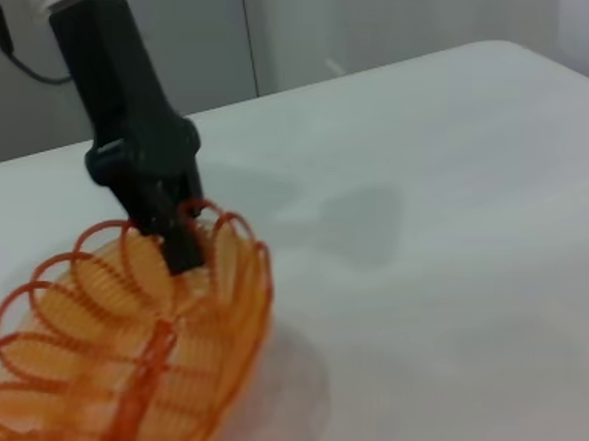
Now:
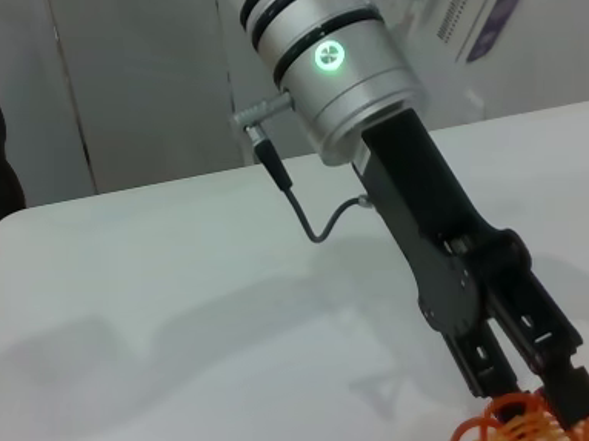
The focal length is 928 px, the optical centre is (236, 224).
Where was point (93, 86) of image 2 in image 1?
out of view
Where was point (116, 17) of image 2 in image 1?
out of view
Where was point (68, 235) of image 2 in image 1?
out of view
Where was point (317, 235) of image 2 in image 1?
hidden
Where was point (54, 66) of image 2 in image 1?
out of view
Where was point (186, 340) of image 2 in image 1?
hidden
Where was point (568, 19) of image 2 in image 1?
out of view
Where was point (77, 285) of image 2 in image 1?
out of view
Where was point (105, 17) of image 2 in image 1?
out of view
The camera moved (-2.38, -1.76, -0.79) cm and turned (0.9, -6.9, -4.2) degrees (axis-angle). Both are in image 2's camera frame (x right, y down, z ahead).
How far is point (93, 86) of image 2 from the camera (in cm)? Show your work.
Match in image 1: out of view, so can't triangulate
Depth by eye ≈ 217.8 cm
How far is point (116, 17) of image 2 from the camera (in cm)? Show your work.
Match in image 1: out of view, so can't triangulate
Depth by eye ≈ 209.1 cm
